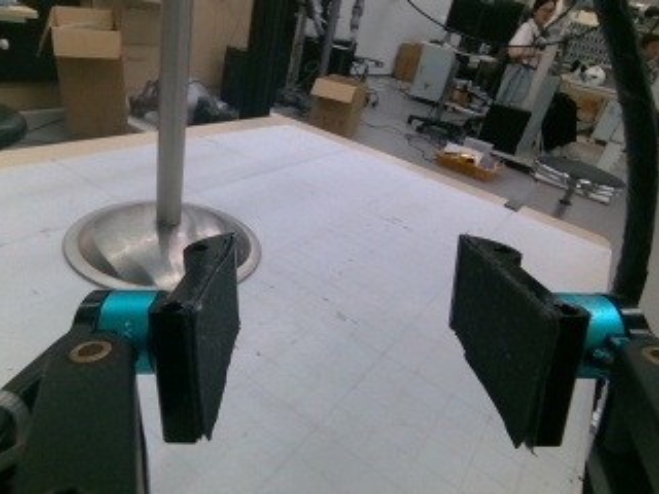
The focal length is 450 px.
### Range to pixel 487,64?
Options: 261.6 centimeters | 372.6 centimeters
372.6 centimeters

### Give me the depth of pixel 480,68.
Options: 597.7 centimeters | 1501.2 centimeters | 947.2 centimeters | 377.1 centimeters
377.1 centimeters

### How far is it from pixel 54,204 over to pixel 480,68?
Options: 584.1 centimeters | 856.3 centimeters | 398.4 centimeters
398.4 centimeters

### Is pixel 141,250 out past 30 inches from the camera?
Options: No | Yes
No

